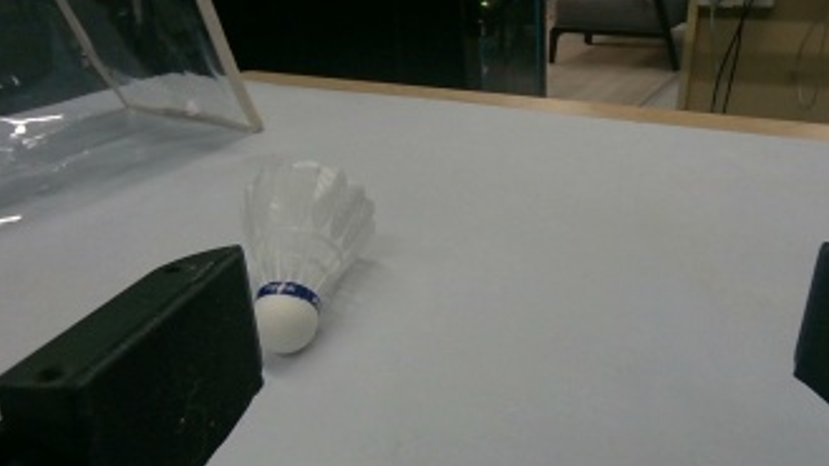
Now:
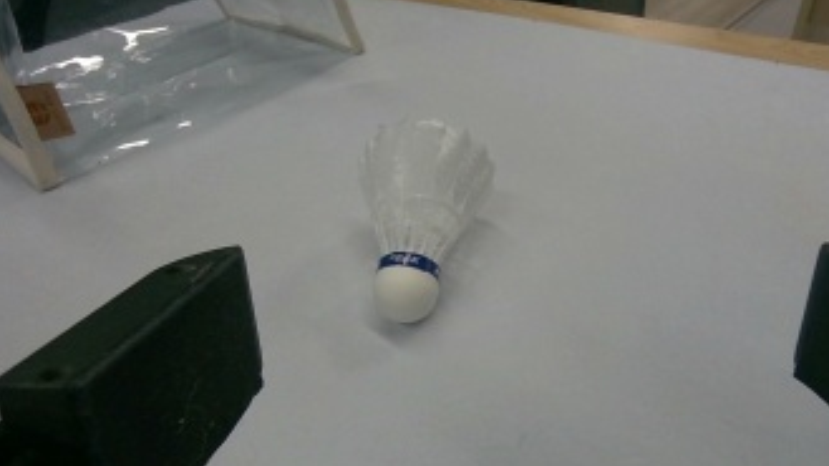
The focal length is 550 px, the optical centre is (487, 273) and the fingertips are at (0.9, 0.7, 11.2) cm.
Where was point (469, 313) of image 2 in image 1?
[352, 343]
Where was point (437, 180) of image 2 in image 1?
[313, 214]
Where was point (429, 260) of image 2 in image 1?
[308, 290]
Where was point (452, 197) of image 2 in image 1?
[329, 231]
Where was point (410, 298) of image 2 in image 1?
[288, 325]
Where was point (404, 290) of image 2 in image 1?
[281, 317]
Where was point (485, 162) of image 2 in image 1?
[362, 200]
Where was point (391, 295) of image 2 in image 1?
[268, 323]
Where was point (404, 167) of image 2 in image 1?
[280, 204]
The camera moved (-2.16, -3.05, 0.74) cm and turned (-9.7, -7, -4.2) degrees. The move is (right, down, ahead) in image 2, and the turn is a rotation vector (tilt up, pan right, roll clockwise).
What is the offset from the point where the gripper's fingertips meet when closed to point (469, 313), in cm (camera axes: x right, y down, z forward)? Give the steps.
Match in image 1: (352, 343)
Lens distortion: small
With the camera's turn undone = (352, 343) rotated by (9.7, 7, 4.2) degrees = (421, 242)
Parallax in y = 242 - 313 = -71 px
Pixels from centre = 242 - 273 = -31 px
Depth = (focal length * move down - pixels from centre * move ahead) / parallax = (550 * (-3.05) - (-31) * 0.74) / (-71) = (-1677.5 - (-22.94)) / (-71) = -1654.56 / (-71) = 23.3 cm
Right of the camera = (x - centre x) * depth / focal length = (469 - 487) * 23.3 / 550 = -0.8 cm
Down from the camera = (y - centre y) * depth / focal length = (313 - 273) * 23.3 / 550 = 1.7 cm
Offset = (right, down, depth) - fingertips = (-0.8, 1.7, 23.3) - (0.9, 0.7, 11.2) = (-1.7, 1.0, 12.1) cm
If I closed now, would that point be between the fingertips? no
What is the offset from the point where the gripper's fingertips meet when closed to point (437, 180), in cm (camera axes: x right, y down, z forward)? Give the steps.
Match in image 1: (313, 214)
Lens distortion: small
With the camera's turn undone = (313, 214) rotated by (9.7, 7, 4.2) degrees = (388, 110)
Parallax in y = 110 - 180 = -70 px
Pixels from centre = 110 - 273 = -163 px
Depth = (focal length * move down - pixels from centre * move ahead) / parallax = (550 * (-3.05) - (-163) * 0.74) / (-70) = (-1677.5 - (-120.62)) / (-70) = -1556.88 / (-70) = 22.2 cm
Right of the camera = (x - centre x) * depth / focal length = (437 - 487) * 22.2 / 550 = -2.0 cm
Down from the camera = (y - centre y) * depth / focal length = (180 - 273) * 22.2 / 550 = -3.8 cm
Offset = (right, down, depth) - fingertips = (-2.0, -3.8, 22.2) - (0.9, 0.7, 11.2) = (-2.9, -4.5, 11.0) cm
If I closed now, would that point be between the fingertips? no
